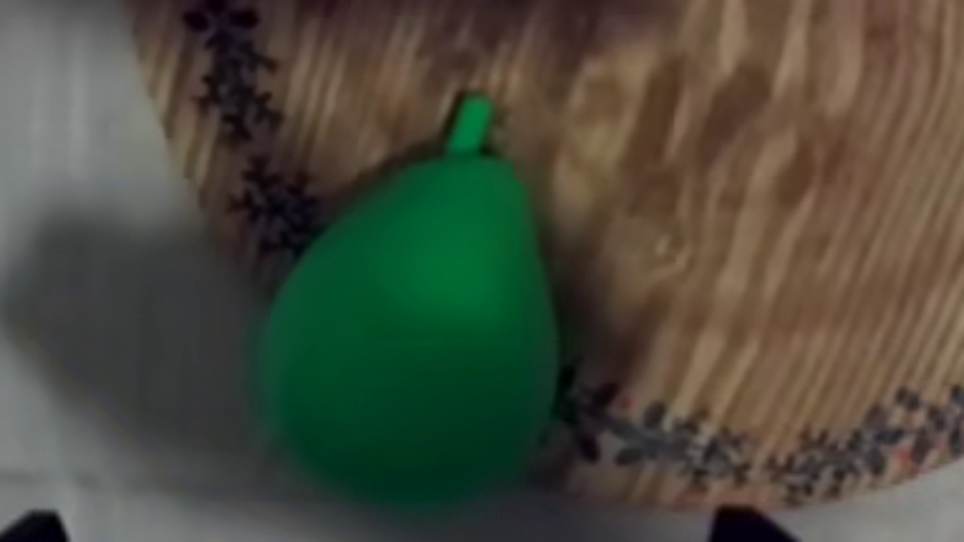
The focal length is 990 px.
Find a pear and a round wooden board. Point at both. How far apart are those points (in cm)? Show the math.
Pear: at (407, 349), depth ≈ 18.8 cm
Round wooden board: at (854, 69), depth ≈ 22.4 cm
Gap across the image ≈ 13.1 cm
Depth gap = 22.4 − 18.8 = 3.6 cm
Distance = √(gap across the image² + depth gap²) = √(13.1² + 3.6²) = 13.6 cm
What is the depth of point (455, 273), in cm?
19.1
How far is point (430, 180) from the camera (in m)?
0.209
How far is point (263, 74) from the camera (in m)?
0.235
